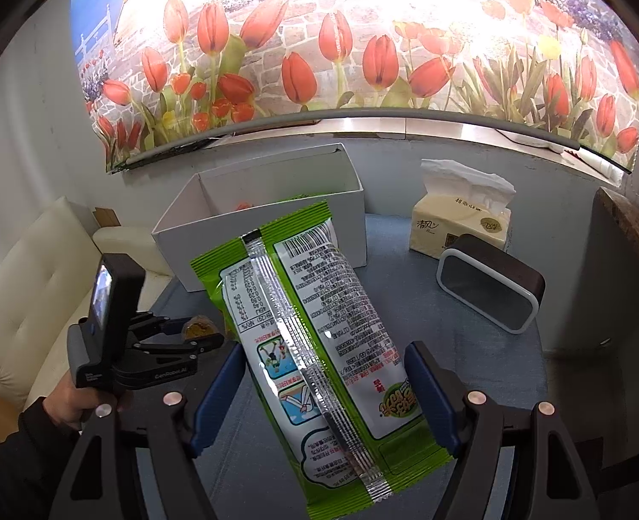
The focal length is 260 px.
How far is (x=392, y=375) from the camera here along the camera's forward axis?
0.101 m

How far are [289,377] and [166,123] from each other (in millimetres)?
651

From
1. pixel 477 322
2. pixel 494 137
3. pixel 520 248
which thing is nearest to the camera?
pixel 477 322

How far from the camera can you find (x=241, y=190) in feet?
1.594

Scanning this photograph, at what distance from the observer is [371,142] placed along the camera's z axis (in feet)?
1.529

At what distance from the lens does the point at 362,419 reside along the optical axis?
3.69 inches

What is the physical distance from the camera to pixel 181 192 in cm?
39.4

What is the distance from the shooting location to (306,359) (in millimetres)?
104

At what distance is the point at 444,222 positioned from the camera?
1.023 feet

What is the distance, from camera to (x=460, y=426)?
0.061 metres

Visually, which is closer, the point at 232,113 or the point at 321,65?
the point at 321,65

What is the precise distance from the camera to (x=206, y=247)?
327mm

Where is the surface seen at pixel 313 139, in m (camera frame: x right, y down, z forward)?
(-0.013, -0.247, 0.499)

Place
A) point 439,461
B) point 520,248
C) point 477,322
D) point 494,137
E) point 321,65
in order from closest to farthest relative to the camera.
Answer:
point 439,461 → point 477,322 → point 321,65 → point 494,137 → point 520,248

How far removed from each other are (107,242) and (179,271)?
37.41 inches

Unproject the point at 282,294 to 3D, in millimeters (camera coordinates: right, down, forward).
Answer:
(-17, 16, 117)

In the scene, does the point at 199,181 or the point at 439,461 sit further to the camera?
the point at 199,181

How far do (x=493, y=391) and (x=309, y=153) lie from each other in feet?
1.508

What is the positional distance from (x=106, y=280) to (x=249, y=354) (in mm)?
161

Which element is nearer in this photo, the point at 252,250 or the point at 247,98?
the point at 252,250

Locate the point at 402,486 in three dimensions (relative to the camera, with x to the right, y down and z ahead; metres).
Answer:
(0.037, 0.101, 0.080)

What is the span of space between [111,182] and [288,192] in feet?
2.764
